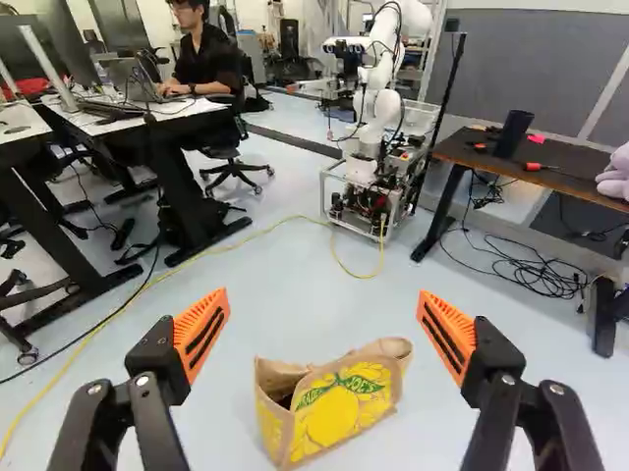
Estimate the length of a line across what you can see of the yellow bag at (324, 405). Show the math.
Actual span: about 44.7 cm
Endpoints: (257, 416), (400, 393)
Apparent span = sqrt((400 - 257)^2 + (416 - 393)^2) = 145 px
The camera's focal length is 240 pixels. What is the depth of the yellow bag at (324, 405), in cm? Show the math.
Distance = focal length * actual span / apparent span = 240 * 44.7 / 145 = 74.0 cm
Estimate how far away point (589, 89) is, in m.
1.016
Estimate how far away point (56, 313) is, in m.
1.092
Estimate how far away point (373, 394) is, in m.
0.759
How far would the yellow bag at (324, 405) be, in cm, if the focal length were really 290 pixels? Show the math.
Distance = focal length * actual span / apparent span = 290 * 44.7 / 145 = 89.4 cm
